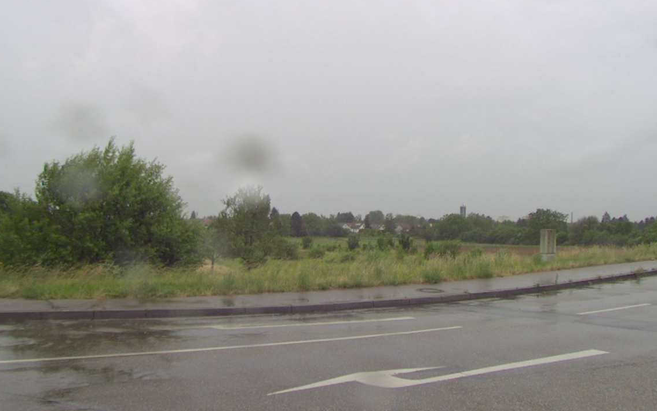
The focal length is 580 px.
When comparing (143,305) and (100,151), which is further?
(100,151)

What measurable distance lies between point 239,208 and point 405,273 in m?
32.0

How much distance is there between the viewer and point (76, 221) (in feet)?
63.7

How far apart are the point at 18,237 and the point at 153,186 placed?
6108 mm

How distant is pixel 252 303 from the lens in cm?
1211

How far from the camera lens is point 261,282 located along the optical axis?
14.1 meters

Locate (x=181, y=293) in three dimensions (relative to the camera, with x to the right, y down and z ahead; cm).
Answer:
(-349, 201, 1335)

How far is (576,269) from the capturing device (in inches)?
840

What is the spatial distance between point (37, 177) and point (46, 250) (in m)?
3.18

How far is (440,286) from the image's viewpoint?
15463mm

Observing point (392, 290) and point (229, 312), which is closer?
point (229, 312)

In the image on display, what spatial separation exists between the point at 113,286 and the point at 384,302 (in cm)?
654

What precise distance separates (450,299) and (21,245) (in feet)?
48.6

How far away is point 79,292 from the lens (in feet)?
43.0

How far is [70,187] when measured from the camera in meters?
21.2

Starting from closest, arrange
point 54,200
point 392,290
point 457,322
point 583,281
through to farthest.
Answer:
point 457,322, point 392,290, point 583,281, point 54,200

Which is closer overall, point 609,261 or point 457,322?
point 457,322

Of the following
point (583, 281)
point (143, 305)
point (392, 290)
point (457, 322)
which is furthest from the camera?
point (583, 281)

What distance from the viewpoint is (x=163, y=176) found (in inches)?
975

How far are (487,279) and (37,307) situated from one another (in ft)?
39.3

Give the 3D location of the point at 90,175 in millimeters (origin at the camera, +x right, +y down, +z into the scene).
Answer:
(-9186, -1133, 21439)

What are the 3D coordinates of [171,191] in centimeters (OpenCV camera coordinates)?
(-645, -58, 2313)

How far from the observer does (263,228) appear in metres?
48.4
